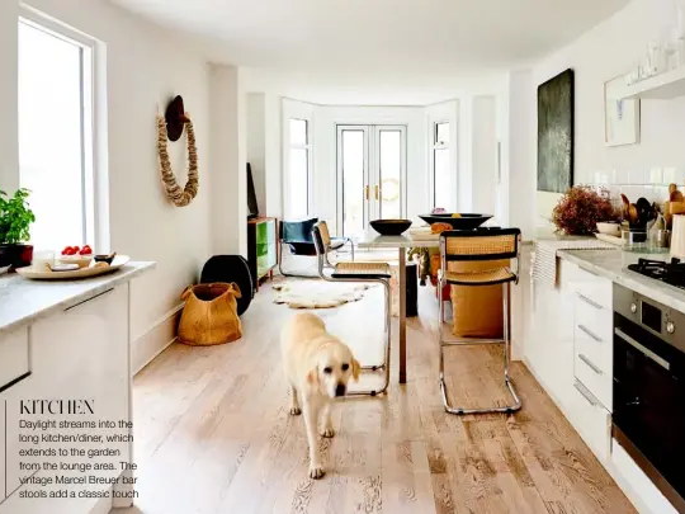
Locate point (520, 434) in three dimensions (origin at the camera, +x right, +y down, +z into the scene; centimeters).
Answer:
(87, 87, 337)

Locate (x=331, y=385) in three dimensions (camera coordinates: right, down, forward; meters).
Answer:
(-0.04, 0.53, 2.86)

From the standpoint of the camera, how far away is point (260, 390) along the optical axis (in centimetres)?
410

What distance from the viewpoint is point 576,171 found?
5348 millimetres

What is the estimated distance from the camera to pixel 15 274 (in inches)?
96.5

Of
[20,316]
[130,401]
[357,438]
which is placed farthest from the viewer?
[357,438]

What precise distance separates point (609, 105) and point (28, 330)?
3991mm

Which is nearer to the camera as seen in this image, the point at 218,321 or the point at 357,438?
the point at 357,438

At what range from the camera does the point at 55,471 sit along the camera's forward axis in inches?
77.9

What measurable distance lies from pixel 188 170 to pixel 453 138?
16.4 feet

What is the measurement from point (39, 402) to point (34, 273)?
55cm

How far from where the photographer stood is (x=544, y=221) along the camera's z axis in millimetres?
6395

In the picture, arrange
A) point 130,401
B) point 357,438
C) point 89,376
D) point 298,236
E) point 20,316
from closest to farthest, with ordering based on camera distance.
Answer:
1. point 20,316
2. point 89,376
3. point 130,401
4. point 357,438
5. point 298,236

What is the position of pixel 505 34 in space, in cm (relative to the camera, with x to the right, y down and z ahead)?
(124, -168, 520)

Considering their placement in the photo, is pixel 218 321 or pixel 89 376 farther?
pixel 218 321

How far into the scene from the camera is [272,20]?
4661mm

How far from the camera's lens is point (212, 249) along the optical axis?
6.61 meters

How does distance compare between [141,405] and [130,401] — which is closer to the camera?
[130,401]

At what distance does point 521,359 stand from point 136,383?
2.51 meters

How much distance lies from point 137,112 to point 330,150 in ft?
19.9

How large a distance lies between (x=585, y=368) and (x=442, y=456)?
29.7 inches

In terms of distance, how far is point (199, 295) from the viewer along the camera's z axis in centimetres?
566

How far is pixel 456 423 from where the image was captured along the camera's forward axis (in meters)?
3.54
